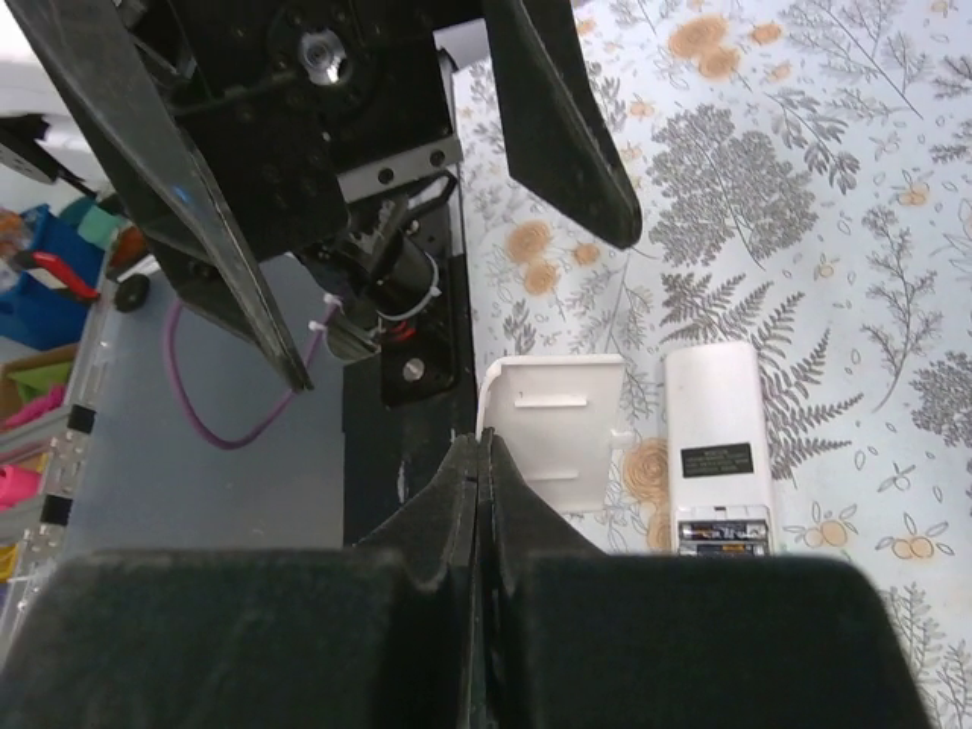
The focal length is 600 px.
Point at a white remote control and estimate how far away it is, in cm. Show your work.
Pixel: (720, 479)
Opposite edges: (668, 452), (767, 447)
Span in pixels = sqrt((767 - 668)^2 + (452 - 447)^2) = 99 px
Physical span ≈ 5.2 cm
Distance from the camera = focal length * physical span / span in pixels = 600 * 5.2 / 99 = 31.5 cm
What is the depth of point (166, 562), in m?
0.03
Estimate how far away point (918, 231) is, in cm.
34.2
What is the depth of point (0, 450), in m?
0.74
